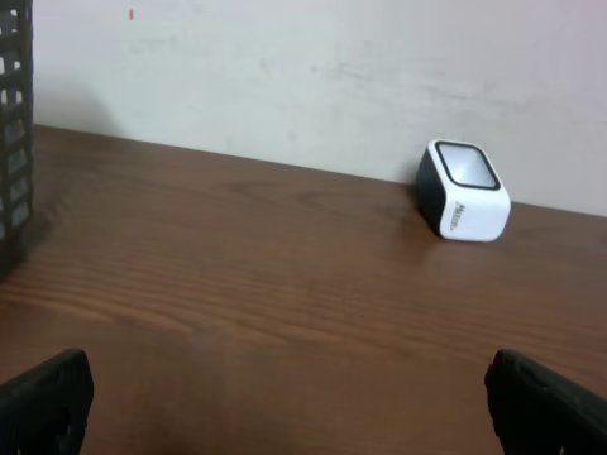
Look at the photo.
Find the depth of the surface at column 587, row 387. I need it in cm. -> About 34.6 cm
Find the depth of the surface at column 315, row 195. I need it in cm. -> About 54.6 cm
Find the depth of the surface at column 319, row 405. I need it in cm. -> About 28.2 cm
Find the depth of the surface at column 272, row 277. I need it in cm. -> About 38.7 cm
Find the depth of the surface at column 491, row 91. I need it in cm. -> About 56.9 cm
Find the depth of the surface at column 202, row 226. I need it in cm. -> About 43.7 cm
